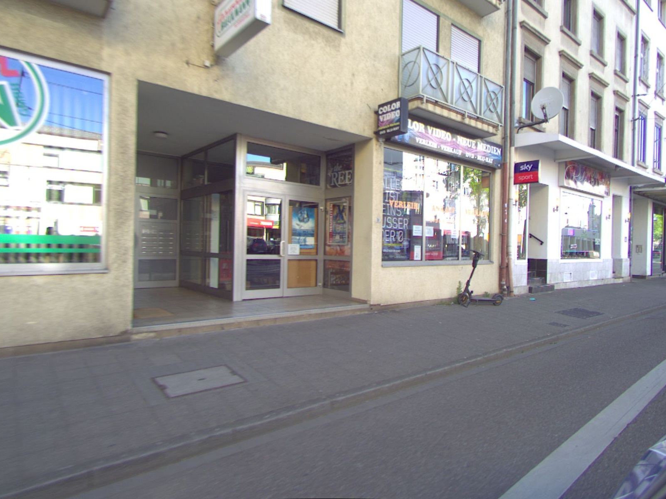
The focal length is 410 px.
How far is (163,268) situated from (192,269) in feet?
2.09

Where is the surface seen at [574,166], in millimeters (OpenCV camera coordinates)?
(7610, -2536, 13026)

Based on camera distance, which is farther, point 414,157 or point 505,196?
point 505,196

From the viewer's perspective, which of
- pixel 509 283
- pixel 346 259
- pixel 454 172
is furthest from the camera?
pixel 509 283

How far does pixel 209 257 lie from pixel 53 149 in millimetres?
4010

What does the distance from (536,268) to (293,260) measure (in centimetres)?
822

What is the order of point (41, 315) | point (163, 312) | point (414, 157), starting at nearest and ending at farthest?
point (41, 315), point (163, 312), point (414, 157)

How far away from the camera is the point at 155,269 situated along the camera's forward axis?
953 centimetres

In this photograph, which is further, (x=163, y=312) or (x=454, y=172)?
(x=454, y=172)

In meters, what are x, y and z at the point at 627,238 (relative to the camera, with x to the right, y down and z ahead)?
(11.92, -0.42, 16.81)

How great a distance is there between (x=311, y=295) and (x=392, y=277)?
1743 mm

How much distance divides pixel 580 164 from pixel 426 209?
282 inches

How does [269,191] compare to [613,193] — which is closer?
[269,191]

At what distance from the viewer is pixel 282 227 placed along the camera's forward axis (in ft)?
27.1

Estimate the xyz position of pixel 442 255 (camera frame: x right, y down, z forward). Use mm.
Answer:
(2579, 147, 9792)

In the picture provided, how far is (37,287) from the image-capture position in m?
4.55

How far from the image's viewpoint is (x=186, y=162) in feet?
32.5

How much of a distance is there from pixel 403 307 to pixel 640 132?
1606cm

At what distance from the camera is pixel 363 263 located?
8.00m

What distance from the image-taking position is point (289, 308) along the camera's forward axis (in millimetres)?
6918

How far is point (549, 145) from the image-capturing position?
12.3m

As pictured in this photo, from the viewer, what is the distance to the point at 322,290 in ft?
29.3

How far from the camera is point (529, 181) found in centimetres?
1083
